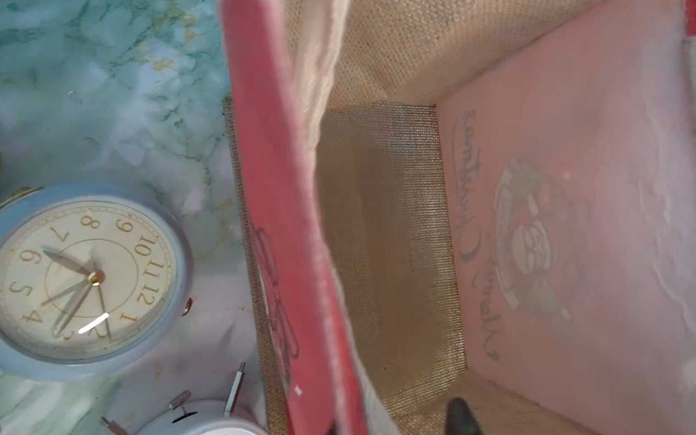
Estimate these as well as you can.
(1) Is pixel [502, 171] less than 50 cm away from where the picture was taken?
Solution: yes
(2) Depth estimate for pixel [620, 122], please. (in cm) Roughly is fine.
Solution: about 16 cm
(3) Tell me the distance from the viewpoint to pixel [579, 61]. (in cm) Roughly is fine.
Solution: about 17 cm
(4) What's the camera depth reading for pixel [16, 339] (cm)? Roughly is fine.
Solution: about 18 cm
